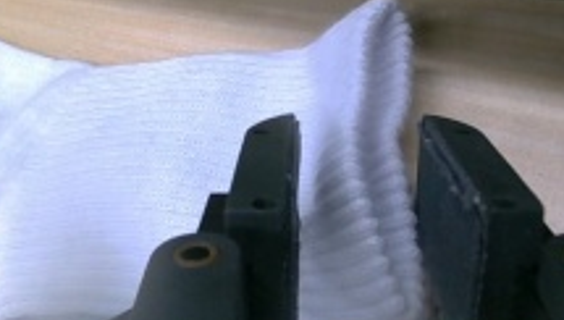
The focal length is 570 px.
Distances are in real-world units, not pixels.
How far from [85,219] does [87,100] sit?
0.04 meters

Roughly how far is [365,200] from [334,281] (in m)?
0.01

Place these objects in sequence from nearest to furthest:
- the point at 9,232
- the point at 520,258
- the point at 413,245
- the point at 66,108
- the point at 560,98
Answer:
1. the point at 520,258
2. the point at 413,245
3. the point at 560,98
4. the point at 9,232
5. the point at 66,108

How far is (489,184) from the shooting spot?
7.3 centimetres

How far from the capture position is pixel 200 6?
0.17m

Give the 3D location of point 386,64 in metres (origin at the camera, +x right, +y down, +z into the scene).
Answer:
(0.021, -0.020, 0.115)

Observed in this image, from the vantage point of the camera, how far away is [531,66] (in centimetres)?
12.1

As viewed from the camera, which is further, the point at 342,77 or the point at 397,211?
the point at 342,77

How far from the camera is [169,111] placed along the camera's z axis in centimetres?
14.4

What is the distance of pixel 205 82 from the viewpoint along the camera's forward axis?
0.14 m

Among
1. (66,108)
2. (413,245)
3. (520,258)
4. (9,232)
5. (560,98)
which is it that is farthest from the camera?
(66,108)

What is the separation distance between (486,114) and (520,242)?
58mm

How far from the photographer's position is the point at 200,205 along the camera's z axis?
0.12 m

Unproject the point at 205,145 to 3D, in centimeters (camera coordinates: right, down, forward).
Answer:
(-1.7, -0.3, 13.1)

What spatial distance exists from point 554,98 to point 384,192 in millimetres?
47

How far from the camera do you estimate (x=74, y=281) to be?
0.12 meters

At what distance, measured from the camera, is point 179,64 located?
0.15 m

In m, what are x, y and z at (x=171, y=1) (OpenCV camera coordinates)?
(-0.033, -0.048, 0.172)

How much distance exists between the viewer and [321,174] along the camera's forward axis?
0.341ft

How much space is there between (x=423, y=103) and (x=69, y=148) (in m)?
0.09

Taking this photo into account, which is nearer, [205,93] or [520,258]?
[520,258]

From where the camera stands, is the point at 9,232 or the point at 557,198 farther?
the point at 9,232
